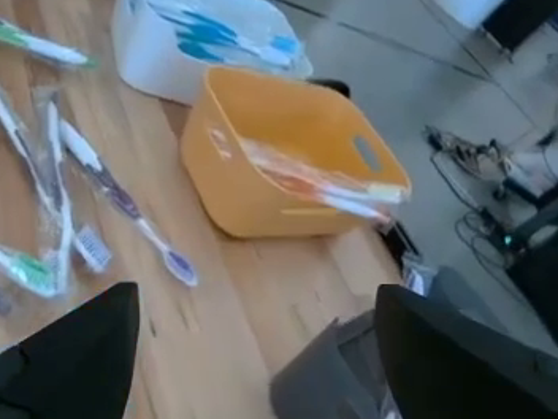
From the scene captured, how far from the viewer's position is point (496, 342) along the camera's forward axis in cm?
8.2

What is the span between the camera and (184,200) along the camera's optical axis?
432mm

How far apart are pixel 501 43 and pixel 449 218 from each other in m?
3.86

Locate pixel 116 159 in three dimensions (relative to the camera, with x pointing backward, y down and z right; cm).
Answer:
(-41.4, -4.1, -13.5)

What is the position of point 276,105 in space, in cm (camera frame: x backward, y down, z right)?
(-51.9, -10.3, -0.4)

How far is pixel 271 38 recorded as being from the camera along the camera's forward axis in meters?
0.51

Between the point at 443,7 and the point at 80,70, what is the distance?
602.6cm

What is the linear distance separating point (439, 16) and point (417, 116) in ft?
8.45

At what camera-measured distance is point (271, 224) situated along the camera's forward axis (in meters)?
0.43

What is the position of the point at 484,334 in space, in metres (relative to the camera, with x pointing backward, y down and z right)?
(-0.086, 0.020, 0.032)

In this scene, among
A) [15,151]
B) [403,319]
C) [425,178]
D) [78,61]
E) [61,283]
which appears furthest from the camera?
[425,178]

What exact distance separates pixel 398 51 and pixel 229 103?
14.069 ft

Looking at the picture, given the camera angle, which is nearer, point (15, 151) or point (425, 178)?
point (15, 151)

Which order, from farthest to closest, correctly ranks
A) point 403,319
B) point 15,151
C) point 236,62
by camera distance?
point 236,62, point 15,151, point 403,319

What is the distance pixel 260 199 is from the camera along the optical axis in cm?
39.3

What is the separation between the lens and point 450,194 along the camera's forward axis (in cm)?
314.3

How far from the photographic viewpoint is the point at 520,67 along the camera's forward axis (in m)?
5.97

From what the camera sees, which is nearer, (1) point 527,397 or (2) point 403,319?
(1) point 527,397

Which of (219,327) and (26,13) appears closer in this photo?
(219,327)

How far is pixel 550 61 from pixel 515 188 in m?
3.09

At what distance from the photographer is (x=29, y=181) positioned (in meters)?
0.35

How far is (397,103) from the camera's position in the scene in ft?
11.97

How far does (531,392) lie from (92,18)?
56.5 cm
